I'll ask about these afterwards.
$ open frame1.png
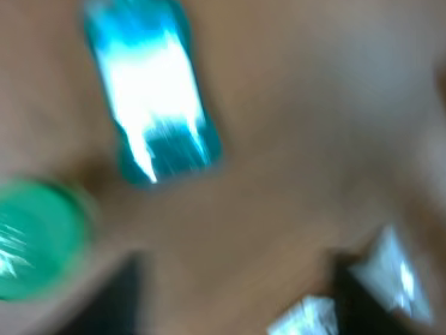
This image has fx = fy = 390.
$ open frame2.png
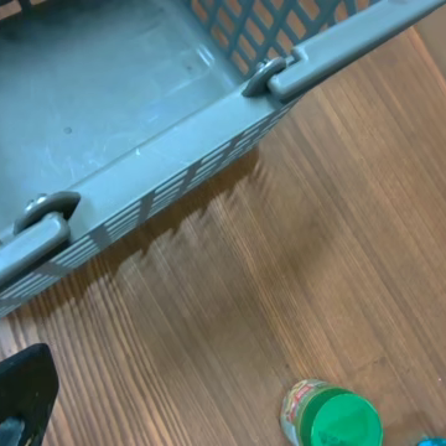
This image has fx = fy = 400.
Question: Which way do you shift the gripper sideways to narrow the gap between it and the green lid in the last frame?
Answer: right

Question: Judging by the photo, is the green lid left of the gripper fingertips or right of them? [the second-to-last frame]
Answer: left

